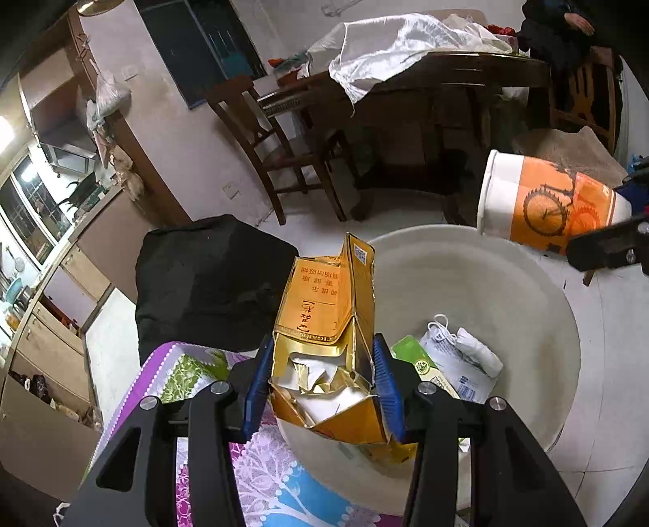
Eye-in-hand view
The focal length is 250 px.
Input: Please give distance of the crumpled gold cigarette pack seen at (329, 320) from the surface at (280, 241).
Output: About 43.0 in.
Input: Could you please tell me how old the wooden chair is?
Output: I'm sorry, but I can't tell the chair's age from the photo.
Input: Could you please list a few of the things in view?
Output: Gold package, round tub, wooden chair, table, patterned cloth
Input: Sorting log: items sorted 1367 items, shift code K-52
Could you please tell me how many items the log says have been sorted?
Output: 1367 items
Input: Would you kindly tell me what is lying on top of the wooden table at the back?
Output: A shiny whitish cloth is draped on the table.
